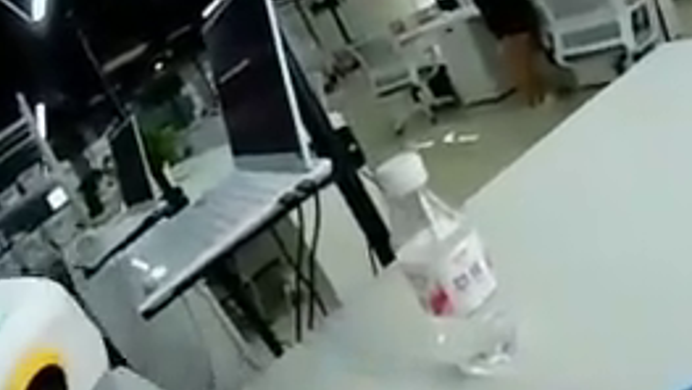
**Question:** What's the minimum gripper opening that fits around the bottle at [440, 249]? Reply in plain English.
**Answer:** I'd say 5.7 centimeters.

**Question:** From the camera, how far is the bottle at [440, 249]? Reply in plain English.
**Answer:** Looks like 37.1 centimeters.

